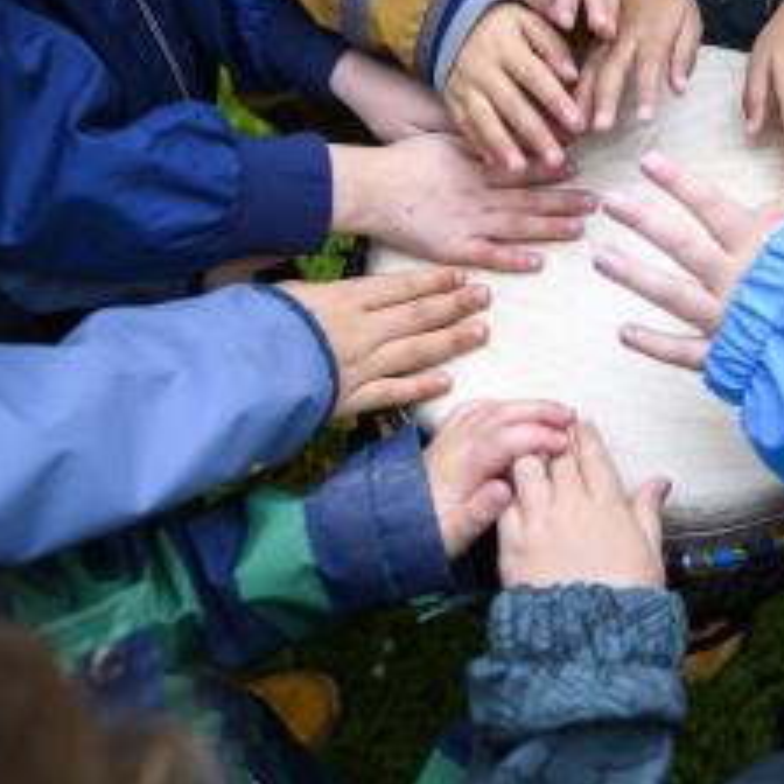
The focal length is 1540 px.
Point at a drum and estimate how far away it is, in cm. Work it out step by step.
Position in the image: (649, 393)
Opposite edges: (600, 134), (705, 617)
Size in pixels = √((705 − 600)² + (617 − 134)²) = 494 px
True size ≈ 30.0 cm
Distance = focal length × true size / size in pixels = 1540 × 30.0 / 494 = 93.5 cm
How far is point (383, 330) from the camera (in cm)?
94.1
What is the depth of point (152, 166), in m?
0.992
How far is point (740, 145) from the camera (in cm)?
105.6
